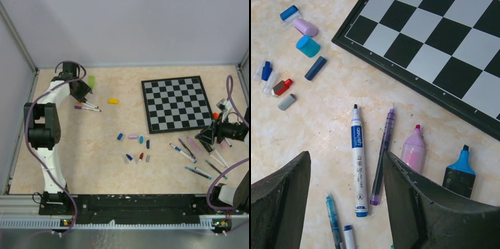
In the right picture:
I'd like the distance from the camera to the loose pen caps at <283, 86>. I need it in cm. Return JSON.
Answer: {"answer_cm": 34.7}
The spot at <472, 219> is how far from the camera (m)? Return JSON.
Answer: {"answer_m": 0.047}
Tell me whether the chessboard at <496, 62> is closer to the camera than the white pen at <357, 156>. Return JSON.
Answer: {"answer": true}
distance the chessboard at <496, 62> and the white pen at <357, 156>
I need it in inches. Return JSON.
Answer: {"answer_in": 7.0}
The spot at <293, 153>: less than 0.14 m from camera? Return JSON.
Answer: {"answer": false}
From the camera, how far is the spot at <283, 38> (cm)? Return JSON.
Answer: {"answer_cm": 38.7}
